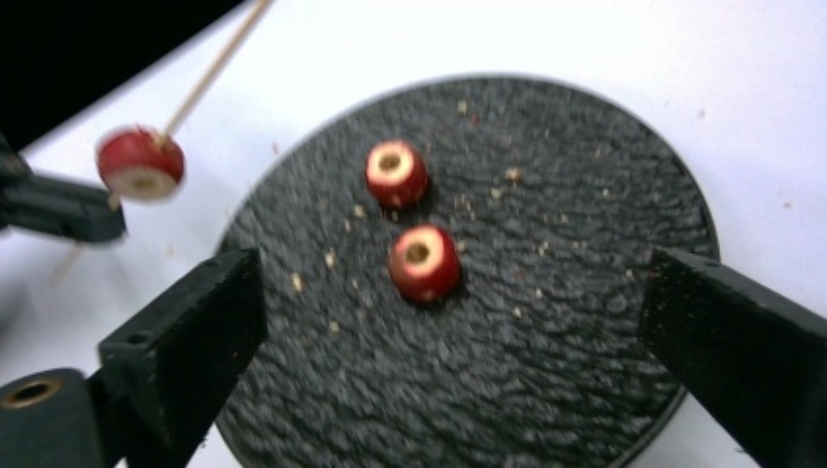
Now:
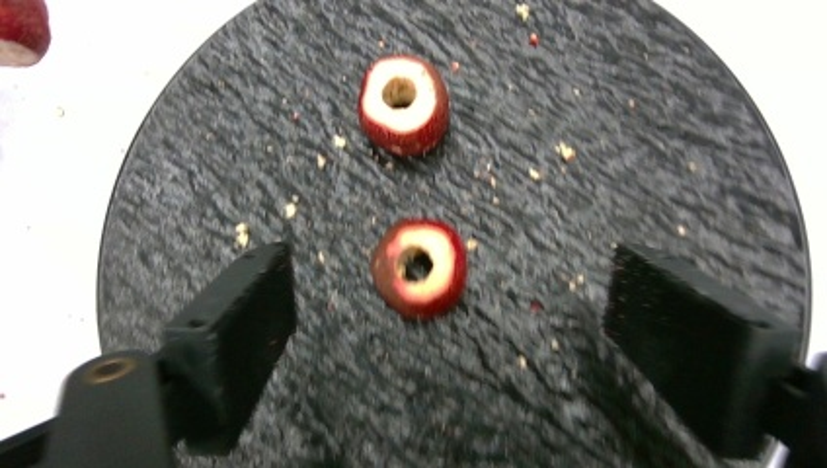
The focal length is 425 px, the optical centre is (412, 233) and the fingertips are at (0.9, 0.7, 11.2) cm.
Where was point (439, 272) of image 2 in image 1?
[434, 252]
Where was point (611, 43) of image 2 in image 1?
[523, 107]
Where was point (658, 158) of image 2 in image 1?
[575, 159]
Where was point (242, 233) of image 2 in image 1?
[297, 280]
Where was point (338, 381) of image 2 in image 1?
[374, 368]
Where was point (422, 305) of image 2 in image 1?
[426, 277]
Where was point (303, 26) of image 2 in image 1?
[325, 151]
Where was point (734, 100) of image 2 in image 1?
[610, 111]
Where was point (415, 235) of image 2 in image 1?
[414, 234]
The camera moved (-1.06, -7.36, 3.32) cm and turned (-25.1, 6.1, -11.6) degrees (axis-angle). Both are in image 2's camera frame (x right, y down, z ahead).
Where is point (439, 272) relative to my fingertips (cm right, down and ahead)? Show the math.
In image 1: (434, 252)
Lens distortion: small
Without the rotation = (434, 252) rotated by (25.1, -6.1, 11.6) degrees = (404, 57)
Disparity in y = 57 - 272 = -215 px
Pixels from centre = 57 - 233 = -176 px
Depth = (focal length * move down - pixels from centre * move ahead) / disparity = (425 * (-7.36) - (-176) * 3.32) / (-215) = (-3128 - (-584.32)) / (-215) = -2543.68 / (-215) = 11.8 cm
Right of the camera = (x - centre x) * depth / focal length = (439 - 412) * 11.8 / 425 = 0.7 cm
Down from the camera = (y - centre y) * depth / focal length = (272 - 233) * 11.8 / 425 = 1.1 cm
Offset = (right, down, depth) - fingertips = (0.7, 1.1, 11.8) - (0.9, 0.7, 11.2) = (-0.2, 0.4, 0.6) cm
Would closing now pinch that exact spot? maybe
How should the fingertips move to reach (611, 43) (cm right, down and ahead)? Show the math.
In image 1: (523, 107)
Lens distortion: small
Without the rotation = (523, 107) rotated by (25.1, -6.1, 11.6) degrees = (547, -105)
Disparity in y = -105 - 43 = -148 px
Pixels from centre = -105 - 233 = -338 px
Depth = (focal length * move down - pixels from centre * move ahead) / disparity = (425 * (-7.36) - (-338) * 3.32) / (-148) = (-3128 - (-1122.16)) / (-148) = -2005.84 / (-148) = 13.6 cm
Right of the camera = (x - centre x) * depth / focal length = (611 - 412) * 13.6 / 425 = 6.4 cm
Down from the camera = (y - centre y) * depth / focal length = (43 - 233) * 13.6 / 425 = -6.1 cm
Offset = (right, down, depth) - fingertips = (6.4, -6.1, 13.6) - (0.9, 0.7, 11.2) = (5.5, -6.8, 2.4) cm
Would closing now pinch that exact spot? no
